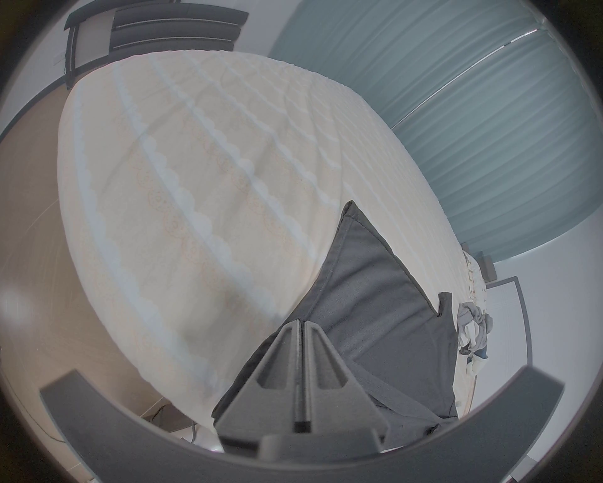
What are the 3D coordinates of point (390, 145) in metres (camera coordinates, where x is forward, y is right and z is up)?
(0.641, 0.424, 0.455)

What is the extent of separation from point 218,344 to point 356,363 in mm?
147

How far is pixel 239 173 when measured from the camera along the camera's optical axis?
0.542 feet

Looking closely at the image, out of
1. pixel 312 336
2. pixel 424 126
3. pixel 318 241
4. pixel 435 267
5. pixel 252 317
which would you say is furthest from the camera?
pixel 424 126

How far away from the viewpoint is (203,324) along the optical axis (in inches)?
4.18

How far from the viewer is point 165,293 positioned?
9.8 centimetres

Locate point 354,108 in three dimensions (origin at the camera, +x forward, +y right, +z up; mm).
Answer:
(560, 227, 567)

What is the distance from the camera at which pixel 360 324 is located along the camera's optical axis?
176 mm

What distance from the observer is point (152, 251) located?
0.101 m

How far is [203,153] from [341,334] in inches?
9.66

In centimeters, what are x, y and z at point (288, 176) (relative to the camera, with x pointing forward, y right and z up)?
(20.4, -1.7, 8.5)

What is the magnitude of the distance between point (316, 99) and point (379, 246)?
44.0cm

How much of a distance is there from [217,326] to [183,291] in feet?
0.124

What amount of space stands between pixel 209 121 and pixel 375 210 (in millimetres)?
313

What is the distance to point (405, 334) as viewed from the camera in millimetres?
219

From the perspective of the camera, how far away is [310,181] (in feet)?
0.731

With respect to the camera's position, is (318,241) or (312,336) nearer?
(312,336)

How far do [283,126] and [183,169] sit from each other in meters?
0.183

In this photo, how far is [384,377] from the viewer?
16.7cm

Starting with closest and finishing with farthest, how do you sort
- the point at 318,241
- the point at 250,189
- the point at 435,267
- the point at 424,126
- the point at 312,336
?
the point at 312,336, the point at 250,189, the point at 318,241, the point at 435,267, the point at 424,126

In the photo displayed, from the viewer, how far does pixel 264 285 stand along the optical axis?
0.144 m

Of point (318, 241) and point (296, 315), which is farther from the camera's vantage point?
point (318, 241)
